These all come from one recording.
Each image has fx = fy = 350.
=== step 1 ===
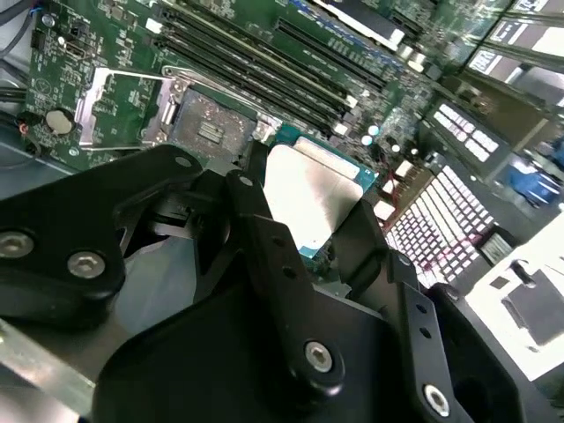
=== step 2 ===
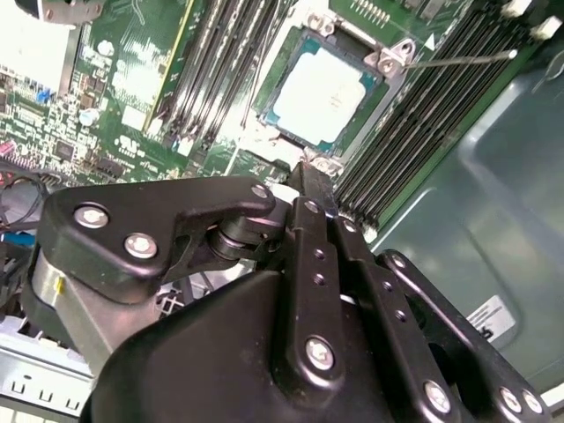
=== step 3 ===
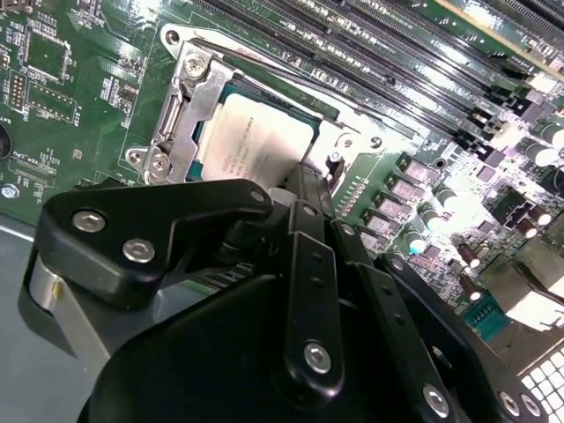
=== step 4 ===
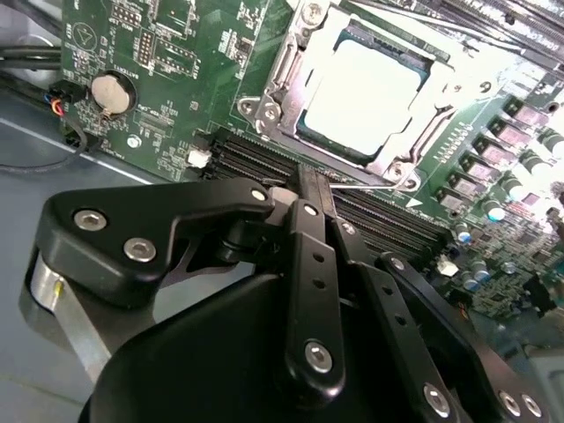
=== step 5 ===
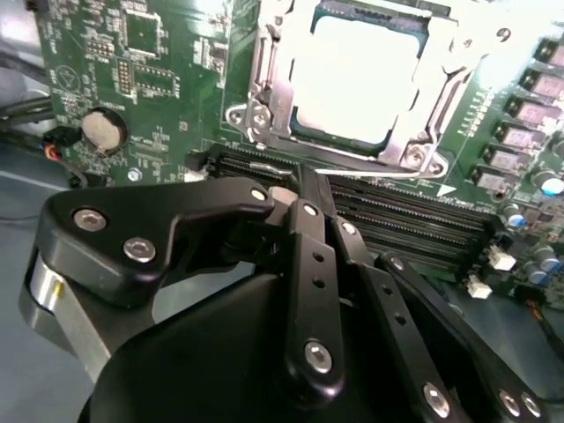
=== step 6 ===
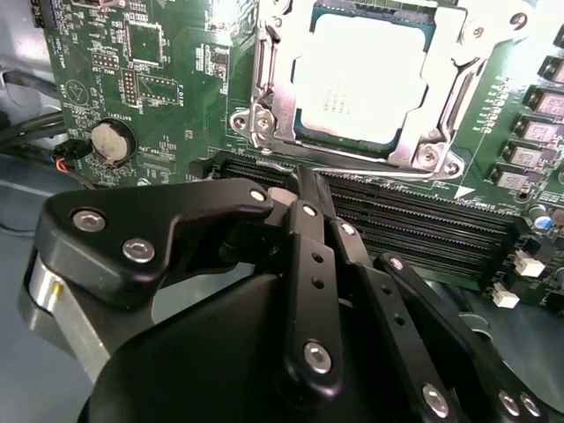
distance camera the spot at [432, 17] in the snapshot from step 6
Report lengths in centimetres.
11.6
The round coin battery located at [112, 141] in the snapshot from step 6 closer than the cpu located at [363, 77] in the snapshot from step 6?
no
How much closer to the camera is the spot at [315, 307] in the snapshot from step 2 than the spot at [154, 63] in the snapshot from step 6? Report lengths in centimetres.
8.0
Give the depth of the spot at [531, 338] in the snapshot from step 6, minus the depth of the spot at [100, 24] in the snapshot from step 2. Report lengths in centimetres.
-3.3
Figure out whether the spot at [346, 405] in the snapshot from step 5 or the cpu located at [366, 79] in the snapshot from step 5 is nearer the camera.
spot at [346, 405] in the snapshot from step 5
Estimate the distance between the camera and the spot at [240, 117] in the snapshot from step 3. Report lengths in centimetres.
14.2
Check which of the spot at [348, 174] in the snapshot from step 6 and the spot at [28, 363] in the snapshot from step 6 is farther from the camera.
spot at [348, 174] in the snapshot from step 6
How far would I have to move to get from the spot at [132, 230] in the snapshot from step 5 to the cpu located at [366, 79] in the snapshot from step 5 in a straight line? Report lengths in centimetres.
10.4
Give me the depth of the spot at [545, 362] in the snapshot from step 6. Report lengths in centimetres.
14.8
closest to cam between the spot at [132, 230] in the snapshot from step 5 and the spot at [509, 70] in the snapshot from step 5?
spot at [132, 230] in the snapshot from step 5
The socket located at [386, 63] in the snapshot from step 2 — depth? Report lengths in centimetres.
19.3
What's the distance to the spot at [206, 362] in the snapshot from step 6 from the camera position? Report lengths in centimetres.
6.1
